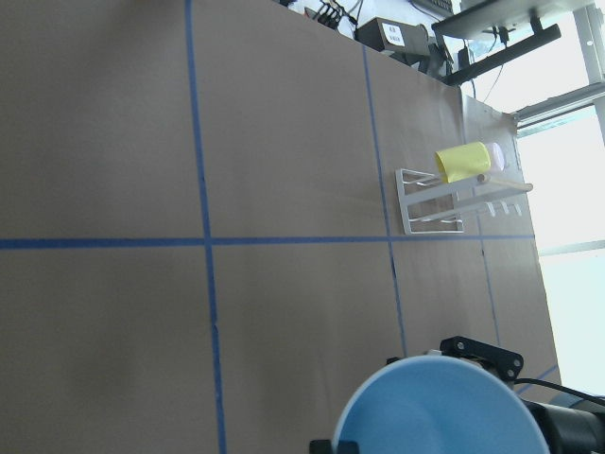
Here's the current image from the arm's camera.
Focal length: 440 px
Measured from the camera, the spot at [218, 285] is 0.545 meters away.
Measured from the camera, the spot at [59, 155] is 0.443 meters away.
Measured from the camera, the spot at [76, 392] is 0.415 meters away.
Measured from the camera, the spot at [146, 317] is 0.475 meters away.
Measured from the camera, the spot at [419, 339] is 0.831 meters away.
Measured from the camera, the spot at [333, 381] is 0.652 meters away.
